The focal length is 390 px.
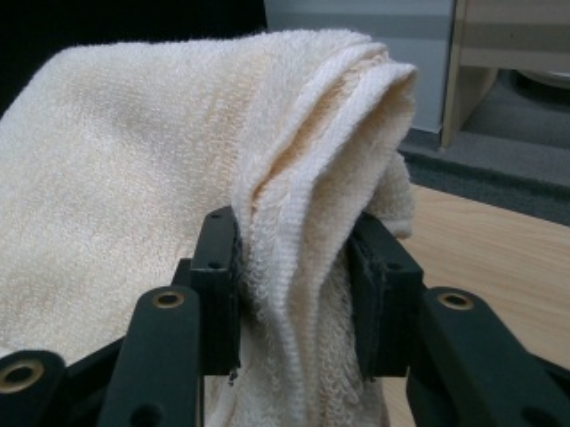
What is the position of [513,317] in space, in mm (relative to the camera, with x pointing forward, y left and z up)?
(351, -198, -90)

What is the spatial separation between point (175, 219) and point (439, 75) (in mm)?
1394

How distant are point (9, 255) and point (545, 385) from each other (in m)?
0.155

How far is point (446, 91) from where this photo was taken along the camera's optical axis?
1.350 m

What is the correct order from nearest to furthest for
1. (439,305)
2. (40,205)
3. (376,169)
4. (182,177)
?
(439,305) < (376,169) < (182,177) < (40,205)

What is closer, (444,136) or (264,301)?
(264,301)

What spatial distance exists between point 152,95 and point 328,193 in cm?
7.6

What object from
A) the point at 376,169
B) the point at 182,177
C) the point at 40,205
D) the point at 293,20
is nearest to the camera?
the point at 376,169

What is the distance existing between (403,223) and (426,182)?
1.376 meters

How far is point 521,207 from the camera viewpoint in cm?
125.3

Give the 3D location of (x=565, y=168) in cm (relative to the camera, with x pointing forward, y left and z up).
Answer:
(129.8, -88.9, 14.5)

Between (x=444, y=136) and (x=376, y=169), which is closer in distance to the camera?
(x=376, y=169)

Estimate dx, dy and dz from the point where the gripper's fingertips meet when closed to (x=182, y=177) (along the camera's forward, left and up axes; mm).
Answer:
(7, 32, 18)

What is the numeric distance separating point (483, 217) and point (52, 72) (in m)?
0.429

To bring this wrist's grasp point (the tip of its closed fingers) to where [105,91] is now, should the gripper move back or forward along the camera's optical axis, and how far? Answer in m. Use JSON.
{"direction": "forward", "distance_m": 0.031}

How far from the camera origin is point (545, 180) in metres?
1.273

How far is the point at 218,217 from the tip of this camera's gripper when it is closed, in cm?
2.5

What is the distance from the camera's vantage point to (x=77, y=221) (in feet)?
0.452

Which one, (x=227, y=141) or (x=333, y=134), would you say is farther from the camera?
(x=227, y=141)

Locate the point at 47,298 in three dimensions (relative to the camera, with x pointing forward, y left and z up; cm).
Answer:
(12.5, 8.1, -2.9)

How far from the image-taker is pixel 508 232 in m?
0.420

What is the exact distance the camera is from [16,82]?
90.0 centimetres

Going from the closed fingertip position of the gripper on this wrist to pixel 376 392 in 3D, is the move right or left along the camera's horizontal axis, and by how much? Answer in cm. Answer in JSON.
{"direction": "right", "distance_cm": 2.1}

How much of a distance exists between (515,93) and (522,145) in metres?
0.379

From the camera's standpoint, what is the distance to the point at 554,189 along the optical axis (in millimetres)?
1255

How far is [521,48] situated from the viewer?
117.2 centimetres

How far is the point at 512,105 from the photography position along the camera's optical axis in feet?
5.256
